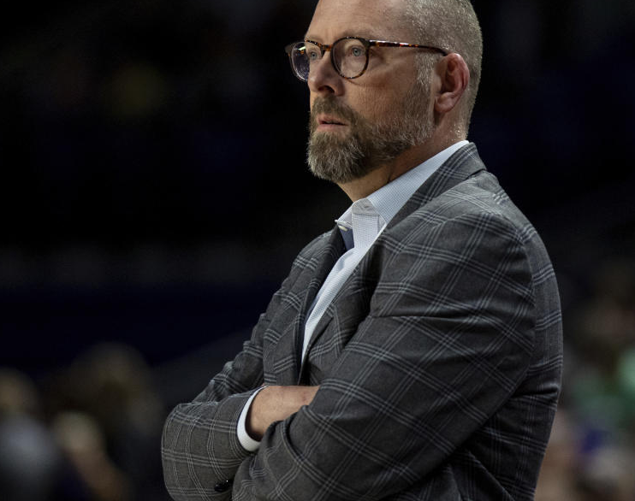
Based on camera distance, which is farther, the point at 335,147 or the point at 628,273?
the point at 628,273

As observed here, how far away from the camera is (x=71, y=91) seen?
17.4 m

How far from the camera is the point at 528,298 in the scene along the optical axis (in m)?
3.39

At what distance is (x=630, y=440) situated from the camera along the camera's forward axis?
36.8ft

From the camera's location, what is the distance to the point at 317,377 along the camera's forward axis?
142 inches

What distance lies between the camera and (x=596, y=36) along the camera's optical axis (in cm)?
1818

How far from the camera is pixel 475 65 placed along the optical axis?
12.7ft

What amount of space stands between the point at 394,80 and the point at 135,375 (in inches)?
323

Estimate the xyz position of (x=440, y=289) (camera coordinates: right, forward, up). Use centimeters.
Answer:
(16, 333, -5)

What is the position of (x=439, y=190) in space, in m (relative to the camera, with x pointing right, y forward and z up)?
(0.18, 3.68, 0.09)

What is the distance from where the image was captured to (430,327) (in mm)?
3295

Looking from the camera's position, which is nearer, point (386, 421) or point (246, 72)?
point (386, 421)

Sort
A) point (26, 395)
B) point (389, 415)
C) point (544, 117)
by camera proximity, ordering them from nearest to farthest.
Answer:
point (389, 415) < point (26, 395) < point (544, 117)

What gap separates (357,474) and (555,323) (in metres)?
0.48

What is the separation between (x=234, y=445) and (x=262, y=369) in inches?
20.4

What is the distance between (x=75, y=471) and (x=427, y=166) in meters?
7.55

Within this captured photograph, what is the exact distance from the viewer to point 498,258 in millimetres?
3372

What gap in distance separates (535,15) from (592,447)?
8.15 m

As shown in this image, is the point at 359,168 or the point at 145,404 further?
the point at 145,404

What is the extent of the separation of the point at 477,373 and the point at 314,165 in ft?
2.02

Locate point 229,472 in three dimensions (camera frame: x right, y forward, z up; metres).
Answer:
(-0.13, 3.63, -0.32)

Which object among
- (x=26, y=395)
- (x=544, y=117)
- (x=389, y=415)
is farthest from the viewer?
(x=544, y=117)

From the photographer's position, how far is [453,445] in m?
3.28
